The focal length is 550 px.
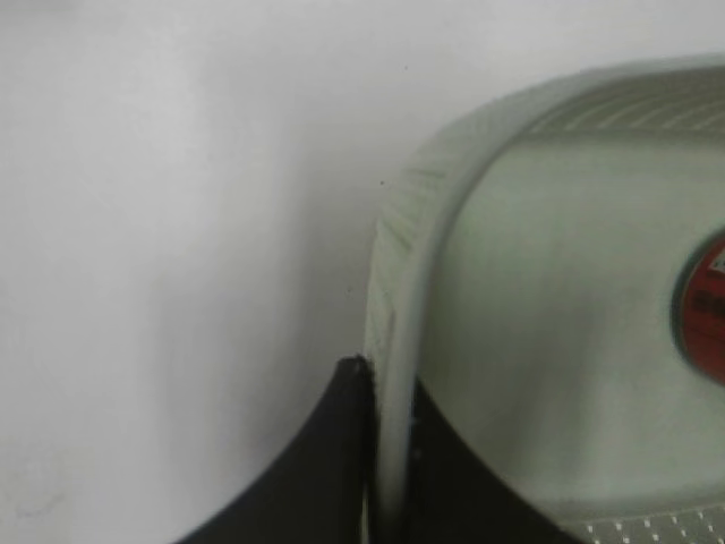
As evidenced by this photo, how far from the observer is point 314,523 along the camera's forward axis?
0.06m

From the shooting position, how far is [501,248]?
0.571 feet

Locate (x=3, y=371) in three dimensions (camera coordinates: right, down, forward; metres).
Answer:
(-0.119, 0.038, 0.184)

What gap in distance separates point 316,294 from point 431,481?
12.4 centimetres

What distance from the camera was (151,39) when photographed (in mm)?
165

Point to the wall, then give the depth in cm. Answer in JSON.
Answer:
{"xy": [390, 373], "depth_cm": 10.9}

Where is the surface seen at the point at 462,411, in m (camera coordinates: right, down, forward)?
(0.032, 0.051, 0.184)

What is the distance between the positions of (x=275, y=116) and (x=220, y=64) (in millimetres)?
22

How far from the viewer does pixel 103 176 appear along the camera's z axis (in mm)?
173

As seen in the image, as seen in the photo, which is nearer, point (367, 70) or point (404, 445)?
point (404, 445)

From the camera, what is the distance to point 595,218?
17.8cm

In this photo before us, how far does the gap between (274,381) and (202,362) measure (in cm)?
2.6

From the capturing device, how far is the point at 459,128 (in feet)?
0.61

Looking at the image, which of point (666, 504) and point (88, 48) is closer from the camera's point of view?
point (88, 48)

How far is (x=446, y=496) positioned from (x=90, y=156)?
151mm

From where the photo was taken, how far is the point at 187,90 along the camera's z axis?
0.17 m

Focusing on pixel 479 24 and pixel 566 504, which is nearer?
pixel 479 24

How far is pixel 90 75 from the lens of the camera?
165 millimetres
